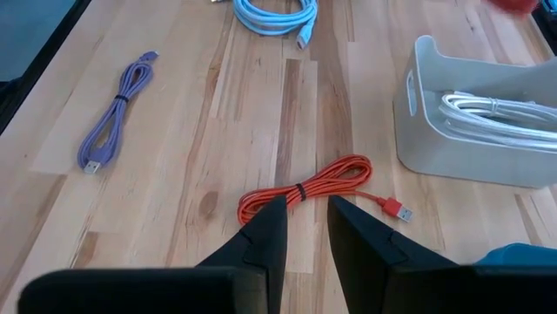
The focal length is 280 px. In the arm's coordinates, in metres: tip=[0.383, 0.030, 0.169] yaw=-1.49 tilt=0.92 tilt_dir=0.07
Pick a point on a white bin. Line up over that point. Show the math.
White bin: pixel (438, 153)
Where the gripper would land: (292, 280)
Gap right in the image ≈ 0.142 m
Gap up in the image ≈ 0.107 m
Image right, in the arm's axes = (cos(yaw), sin(yaw)) = (cos(-1.49), sin(-1.49)) = (0.081, -0.997)
Image up, in the arm's axes = (-sin(yaw), cos(yaw)) = (0.997, 0.081)
Move = gap right × image right + gap up × image up = 0.142 × (0.081, -0.997) + 0.107 × (0.997, 0.081) = (0.118, -0.133) m
Target = tip + move = (0.383, 0.030) + (0.118, -0.133) = (0.501, -0.103) m
Length of the move = √(0.118² + (-0.133)²) = 0.178 m
Lined up before moving (within 0.02 m)? 0.178 ≥ 0.02, so no
